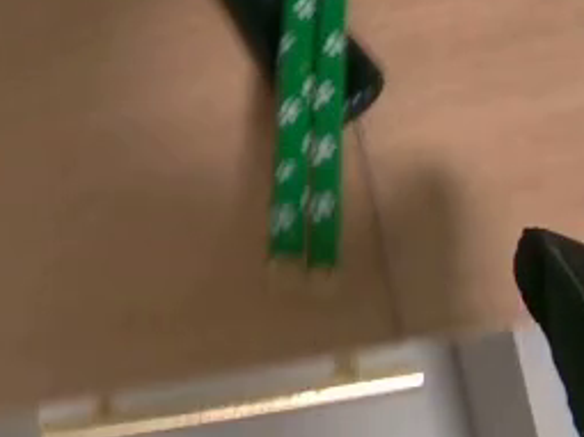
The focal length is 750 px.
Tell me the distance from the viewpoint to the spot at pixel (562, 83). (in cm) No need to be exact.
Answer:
19 cm
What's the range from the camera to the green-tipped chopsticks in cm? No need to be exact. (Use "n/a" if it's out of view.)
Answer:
17 cm
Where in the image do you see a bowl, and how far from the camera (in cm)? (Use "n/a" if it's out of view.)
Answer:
n/a
